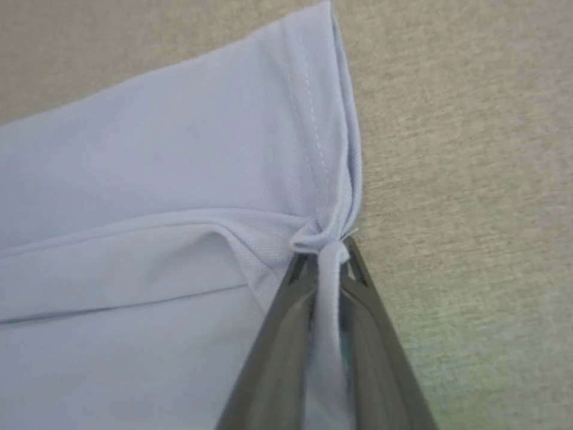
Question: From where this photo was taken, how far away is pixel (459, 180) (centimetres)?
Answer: 9.8 centimetres.

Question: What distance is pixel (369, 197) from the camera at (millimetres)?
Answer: 105 millimetres.

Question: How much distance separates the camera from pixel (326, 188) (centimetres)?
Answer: 10.5 centimetres.

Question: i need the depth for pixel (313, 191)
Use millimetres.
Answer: 108 millimetres.

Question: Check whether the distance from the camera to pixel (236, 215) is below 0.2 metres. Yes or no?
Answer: Yes.

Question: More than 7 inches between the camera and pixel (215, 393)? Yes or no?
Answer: No.

